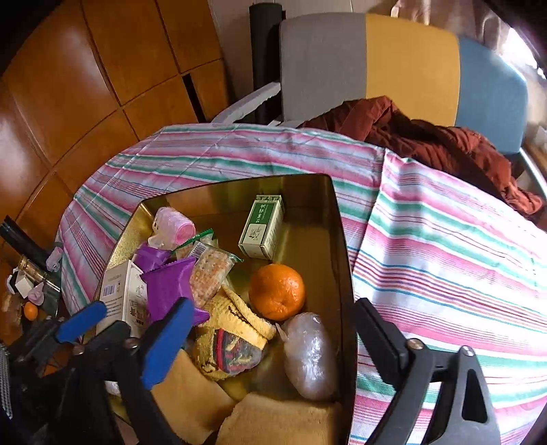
The camera is separated from point <387, 106> by 14.7 in.
Straight-line distance, point <359, 77> to point <417, 335>: 33.8 in.
The camera sees point <155, 107> at a depth of 29.1 in.
The straight-line distance between point <152, 195> and point <193, 86> is 35.7 in.
